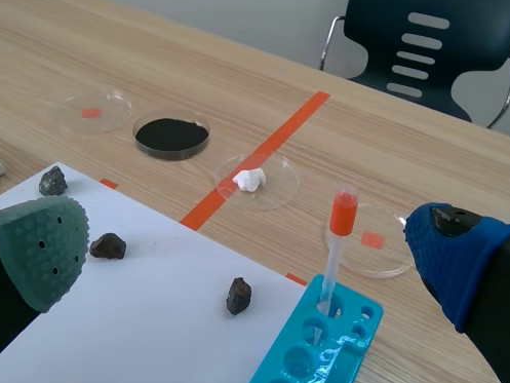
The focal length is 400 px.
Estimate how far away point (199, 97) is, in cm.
54.8
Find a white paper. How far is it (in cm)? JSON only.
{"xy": [139, 365], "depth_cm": 28.5}
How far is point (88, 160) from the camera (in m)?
0.431
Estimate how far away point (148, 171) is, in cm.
43.0
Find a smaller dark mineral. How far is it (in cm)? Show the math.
Pixel: (239, 298)
Opposite edges: (234, 314), (244, 281)
Size in the image = sqrt((244 - 234)^2 + (314 - 281)^2) = 34 px
Real size: about 2.7 cm
Distance from the camera = focal length * real size / size in the image = 400 * 2.7 / 34 = 31.8 cm
